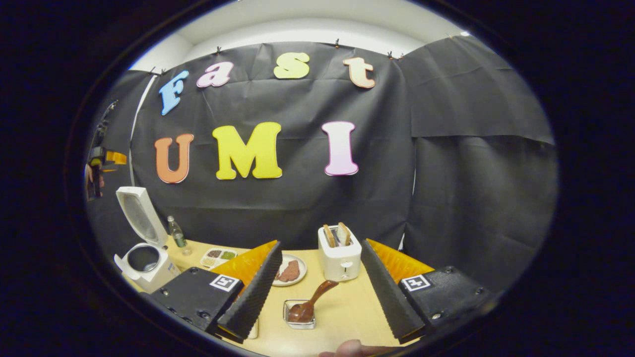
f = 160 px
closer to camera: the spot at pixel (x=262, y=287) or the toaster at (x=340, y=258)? the spot at pixel (x=262, y=287)
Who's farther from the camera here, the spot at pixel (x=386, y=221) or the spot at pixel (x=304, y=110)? the spot at pixel (x=386, y=221)
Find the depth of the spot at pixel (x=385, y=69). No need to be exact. about 30 inches
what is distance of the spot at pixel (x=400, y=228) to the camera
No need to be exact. about 35 inches
